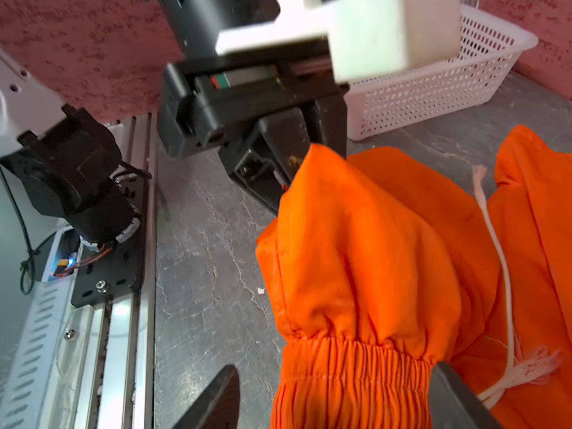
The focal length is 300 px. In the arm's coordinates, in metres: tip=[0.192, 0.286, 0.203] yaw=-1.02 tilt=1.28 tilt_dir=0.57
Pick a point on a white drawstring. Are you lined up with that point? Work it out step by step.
White drawstring: pixel (534, 368)
Spot straight below the gripper: (331, 407)
Error right in the image ≈ 0.160 m
Error up in the image ≈ 0.060 m
Image right, in the arm's axes = (cos(yaw), sin(yaw)) = (cos(-1.02), sin(-1.02)) = (0.523, -0.852)
Image up, in the arm's axes = (-sin(yaw), cos(yaw)) = (0.852, 0.523)
Move = error right × image right + error up × image up = 0.160 × (0.523, -0.852) + 0.060 × (0.852, 0.523) = (0.135, -0.105) m
New position = tip + move = (0.192, 0.286) + (0.135, -0.105) = (0.327, 0.181) m
Distance to move = √(0.135² + (-0.105)²) = 0.171 m
Lined up (within 0.02 m)? 0.171 ≥ 0.02, so no
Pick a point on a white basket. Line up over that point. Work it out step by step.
White basket: pixel (390, 102)
Spot straight below the gripper: (331, 407)
Error right in the image ≈ 0.088 m
Error up in the image ≈ 0.392 m
Image right, in the arm's axes = (cos(yaw), sin(yaw)) = (cos(-1.02), sin(-1.02)) = (0.523, -0.852)
Image up, in the arm's axes = (-sin(yaw), cos(yaw)) = (0.852, 0.523)
Move = error right × image right + error up × image up = 0.088 × (0.523, -0.852) + 0.392 × (0.852, 0.523) = (0.380, 0.130) m
New position = tip + move = (0.192, 0.286) + (0.380, 0.130) = (0.572, 0.416) m
Distance to move = √(0.380² + 0.130²) = 0.402 m
Already lined up (within 0.02 m)? 0.402 ≥ 0.02, so no
